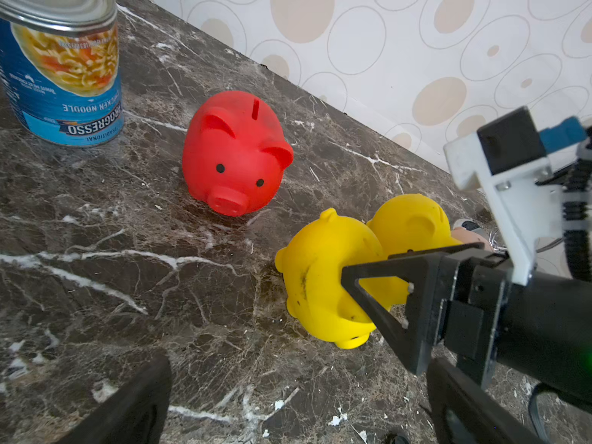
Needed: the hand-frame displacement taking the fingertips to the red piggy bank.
left by 50 millimeters, up by 44 millimeters, forward by 160 millimeters
